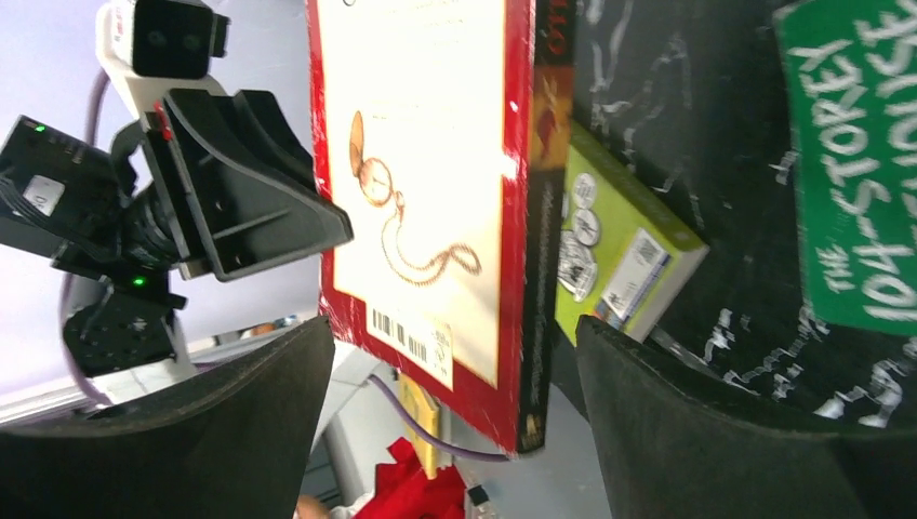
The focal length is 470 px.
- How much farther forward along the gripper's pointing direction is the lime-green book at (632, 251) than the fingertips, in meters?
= 0.112
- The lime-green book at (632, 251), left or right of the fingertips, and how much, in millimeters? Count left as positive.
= -118
